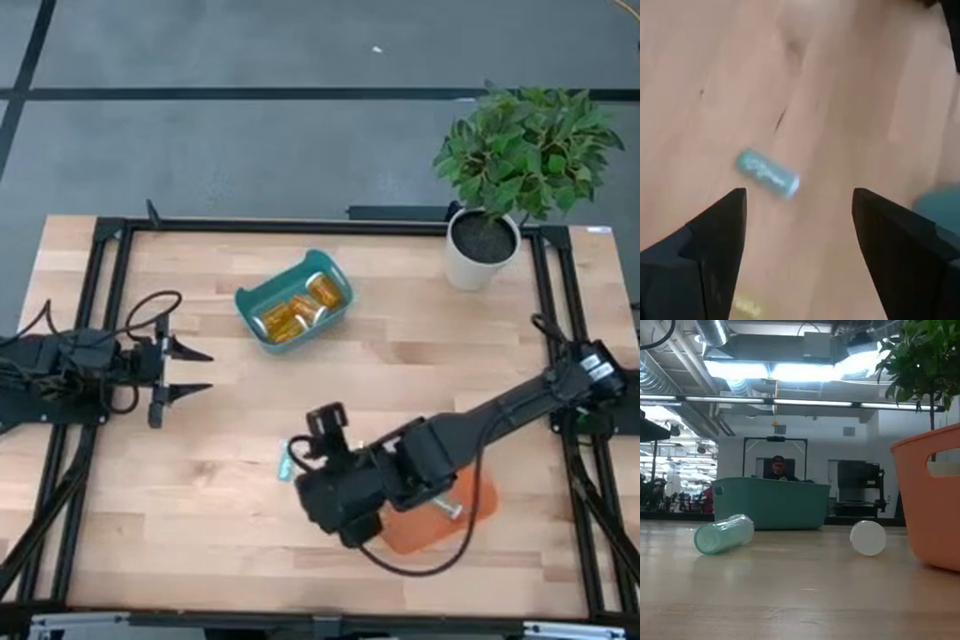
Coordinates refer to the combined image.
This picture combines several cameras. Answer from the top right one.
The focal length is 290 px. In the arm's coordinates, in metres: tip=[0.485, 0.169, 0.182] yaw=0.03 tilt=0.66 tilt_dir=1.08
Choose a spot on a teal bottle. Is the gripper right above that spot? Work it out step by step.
Teal bottle: pixel (767, 173)
Going straight down, the gripper lands at: (711, 215)
Offset right in the image ≈ 0.053 m
Offset up in the image ≈ 0.041 m
Image right, in the arm's axes = (cos(yaw), sin(yaw)) = (cos(0.03), sin(0.03)) = (1.000, 0.030)
Image up, in the arm's axes = (-sin(yaw), cos(yaw)) = (-0.030, 1.000)
Move = offset right × image right + offset up × image up = 0.053 × (1.000, 0.030) + 0.041 × (-0.030, 1.000) = (0.052, 0.043) m
Target = tip + move = (0.485, 0.169) + (0.052, 0.043) = (0.537, 0.212) m
Distance to move = √(0.052² + 0.043²) = 0.067 m
Lined up (within 0.02 m)? 0.067 ≥ 0.02, so no
